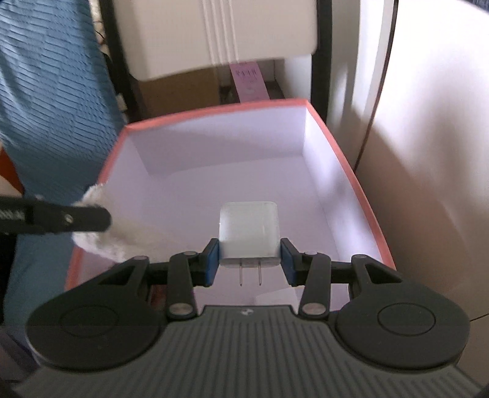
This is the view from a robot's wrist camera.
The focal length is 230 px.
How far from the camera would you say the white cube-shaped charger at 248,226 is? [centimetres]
Approximately 13.3 cm
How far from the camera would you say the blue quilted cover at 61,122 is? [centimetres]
Approximately 30.2 cm
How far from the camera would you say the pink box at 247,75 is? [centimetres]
Approximately 108.6 cm
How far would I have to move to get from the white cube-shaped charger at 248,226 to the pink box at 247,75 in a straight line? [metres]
Approximately 1.151 m
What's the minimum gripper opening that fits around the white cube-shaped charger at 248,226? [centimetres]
Approximately 3.5 cm
